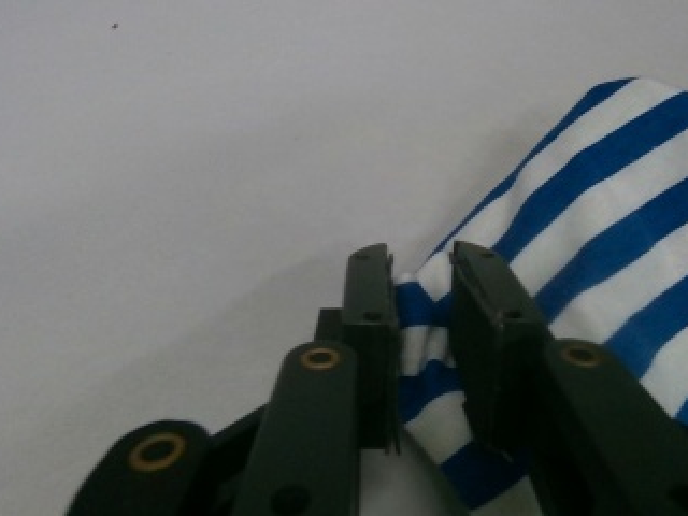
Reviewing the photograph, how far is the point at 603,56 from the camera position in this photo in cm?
17.5

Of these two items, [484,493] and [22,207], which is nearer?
[484,493]

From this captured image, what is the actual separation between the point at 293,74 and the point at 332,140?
3.1 centimetres

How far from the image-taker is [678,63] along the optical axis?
0.587 feet

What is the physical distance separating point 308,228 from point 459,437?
65 millimetres

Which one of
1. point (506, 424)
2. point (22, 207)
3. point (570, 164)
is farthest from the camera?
point (22, 207)

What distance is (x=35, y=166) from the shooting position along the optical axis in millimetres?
124

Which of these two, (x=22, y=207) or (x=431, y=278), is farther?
(x=22, y=207)

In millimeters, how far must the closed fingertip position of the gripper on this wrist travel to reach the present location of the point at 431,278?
17

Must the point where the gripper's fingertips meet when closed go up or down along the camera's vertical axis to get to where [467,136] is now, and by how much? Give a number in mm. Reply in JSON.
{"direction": "up", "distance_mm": 45}

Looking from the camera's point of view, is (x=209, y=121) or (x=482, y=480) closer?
(x=482, y=480)

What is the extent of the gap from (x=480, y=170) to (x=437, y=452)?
8.8 cm

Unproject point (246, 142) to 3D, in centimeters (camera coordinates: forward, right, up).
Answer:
(13.5, -2.8, 3.3)

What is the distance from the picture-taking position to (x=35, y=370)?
99 millimetres

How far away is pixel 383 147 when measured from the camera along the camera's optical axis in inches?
5.49

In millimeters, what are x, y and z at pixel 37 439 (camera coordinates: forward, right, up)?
(93, -59, -35)

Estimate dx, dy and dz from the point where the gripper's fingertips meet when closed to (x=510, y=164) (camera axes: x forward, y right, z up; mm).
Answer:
(30, 35, 35)

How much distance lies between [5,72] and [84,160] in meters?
0.042

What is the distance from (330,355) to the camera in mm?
69

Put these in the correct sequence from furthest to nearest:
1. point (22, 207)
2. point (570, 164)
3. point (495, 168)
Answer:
point (495, 168), point (22, 207), point (570, 164)

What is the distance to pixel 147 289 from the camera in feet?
0.362

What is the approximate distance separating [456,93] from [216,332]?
0.110 metres

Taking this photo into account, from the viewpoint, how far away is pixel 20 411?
9.5cm

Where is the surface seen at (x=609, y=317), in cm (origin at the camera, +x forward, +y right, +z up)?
(8.1, 4.8, -1.1)

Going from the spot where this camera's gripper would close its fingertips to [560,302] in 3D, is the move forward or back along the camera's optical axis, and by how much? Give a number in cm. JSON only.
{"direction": "back", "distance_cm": 2.7}

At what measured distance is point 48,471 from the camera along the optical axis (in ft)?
0.297
